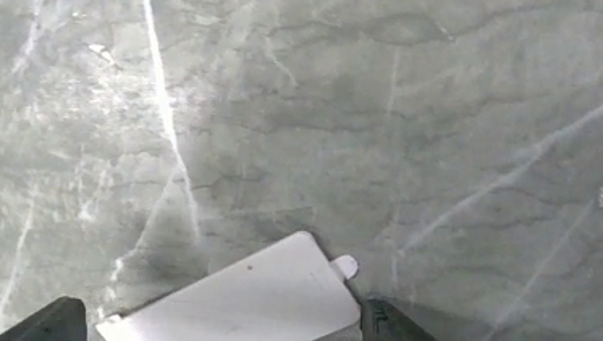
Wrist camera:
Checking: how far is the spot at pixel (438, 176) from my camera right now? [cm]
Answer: 13.7 centimeters.
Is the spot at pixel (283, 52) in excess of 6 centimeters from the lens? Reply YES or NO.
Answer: YES.
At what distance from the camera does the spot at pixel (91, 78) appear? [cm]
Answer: 14.3 centimeters.
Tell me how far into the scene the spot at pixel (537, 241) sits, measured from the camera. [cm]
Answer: 13.8 centimeters.
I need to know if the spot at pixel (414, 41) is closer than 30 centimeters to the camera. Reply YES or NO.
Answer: YES.
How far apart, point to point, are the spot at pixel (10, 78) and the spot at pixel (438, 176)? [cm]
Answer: 9.1 centimeters.
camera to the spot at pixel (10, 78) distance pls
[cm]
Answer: 14.7 centimeters.
